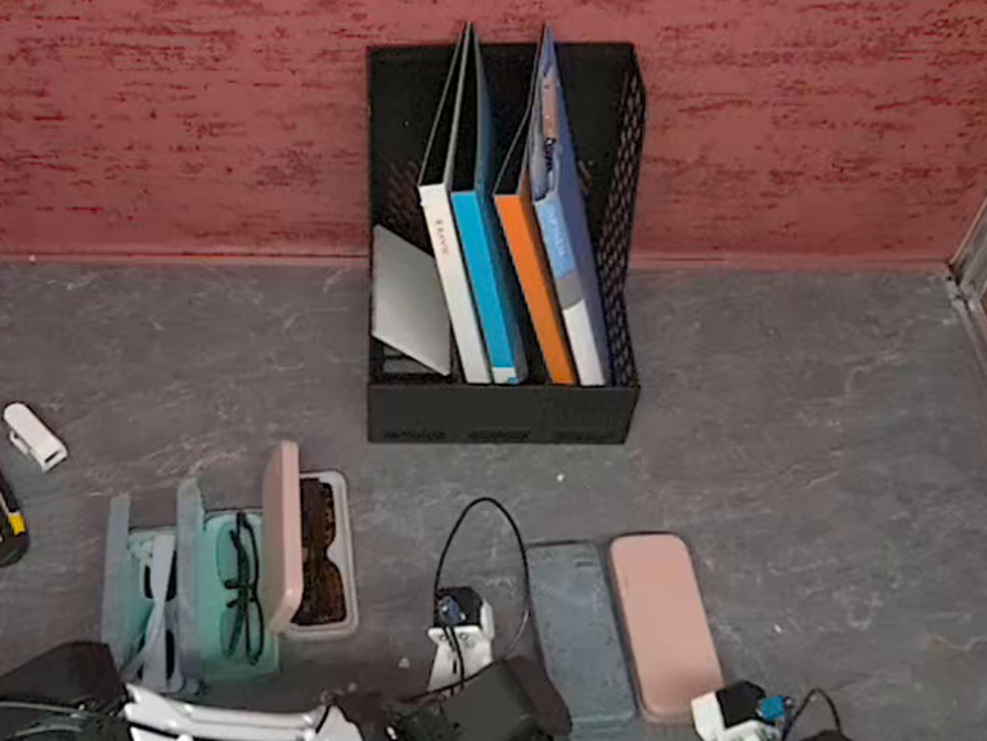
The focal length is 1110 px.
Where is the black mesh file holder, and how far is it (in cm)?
(402, 407), 104.1 cm
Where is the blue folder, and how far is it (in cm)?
(581, 302), 94.6 cm
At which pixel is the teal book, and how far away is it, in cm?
(503, 312), 96.3 cm
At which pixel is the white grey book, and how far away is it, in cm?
(471, 350), 100.0 cm
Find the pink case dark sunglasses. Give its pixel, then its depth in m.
(308, 546), 0.992 m
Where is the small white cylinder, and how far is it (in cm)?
(26, 433), 105.2 cm
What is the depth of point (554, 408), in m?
1.040
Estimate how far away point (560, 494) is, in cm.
105.1
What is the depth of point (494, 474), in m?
1.063
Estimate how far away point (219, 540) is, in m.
1.005
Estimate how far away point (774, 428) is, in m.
1.100
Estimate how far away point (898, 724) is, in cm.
91.1
